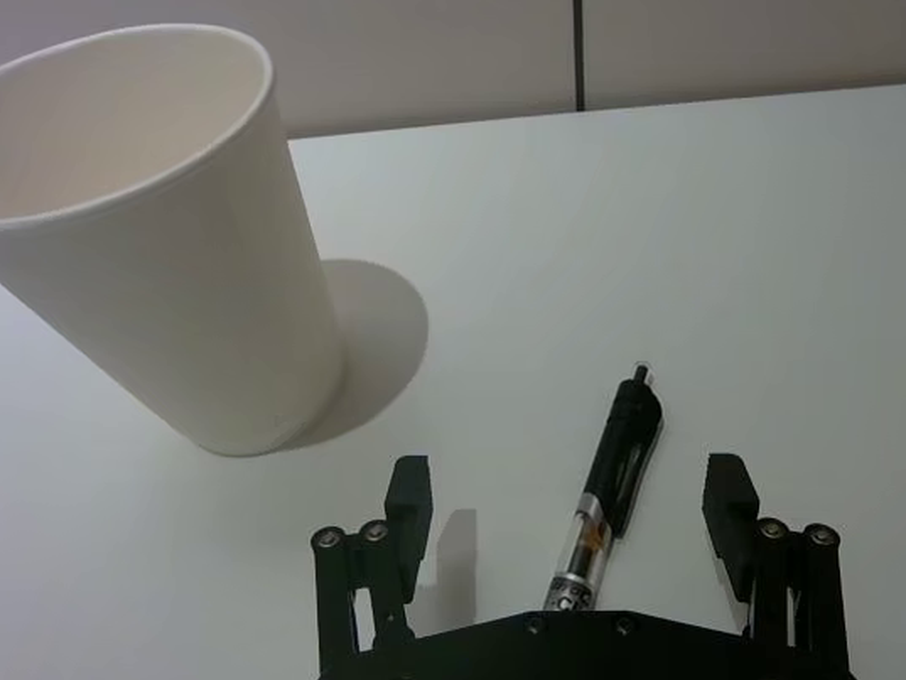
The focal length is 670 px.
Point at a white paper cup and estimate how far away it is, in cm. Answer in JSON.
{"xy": [154, 233], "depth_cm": 14.6}
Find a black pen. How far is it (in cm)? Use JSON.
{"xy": [613, 488], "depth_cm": 19.6}
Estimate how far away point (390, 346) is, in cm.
25.2
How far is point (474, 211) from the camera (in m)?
0.301
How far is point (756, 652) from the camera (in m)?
0.109
